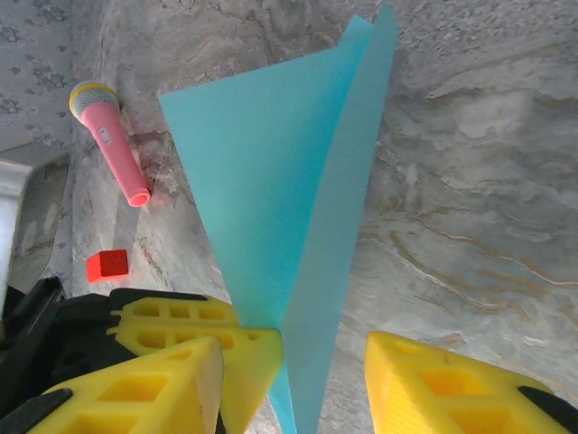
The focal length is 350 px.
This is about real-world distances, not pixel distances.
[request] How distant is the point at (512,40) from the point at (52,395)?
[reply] 16.7 cm
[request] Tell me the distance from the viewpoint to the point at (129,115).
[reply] 40.5 cm
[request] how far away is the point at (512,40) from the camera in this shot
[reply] 12.5 cm
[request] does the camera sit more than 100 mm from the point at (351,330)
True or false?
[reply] true
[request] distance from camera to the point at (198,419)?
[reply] 7.3 cm
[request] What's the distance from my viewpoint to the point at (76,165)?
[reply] 59.4 cm
